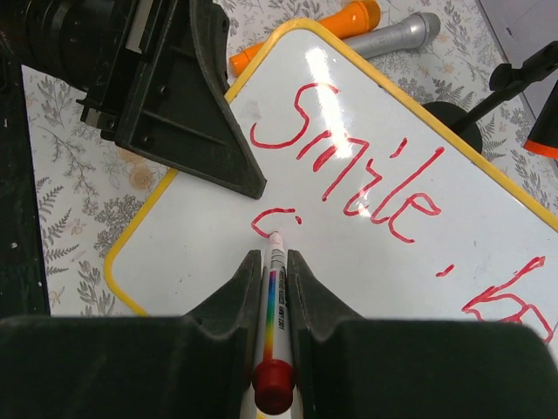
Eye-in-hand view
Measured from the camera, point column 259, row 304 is 10.9 cm away.
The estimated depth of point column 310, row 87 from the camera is 19.5 cm.
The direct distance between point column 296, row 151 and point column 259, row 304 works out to 11.3 cm.
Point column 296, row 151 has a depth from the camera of 20.0 cm.
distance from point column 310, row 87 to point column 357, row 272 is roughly 11.0 cm
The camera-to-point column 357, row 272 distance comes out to 20.0 cm.
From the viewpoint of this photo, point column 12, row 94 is 41.3 cm away.
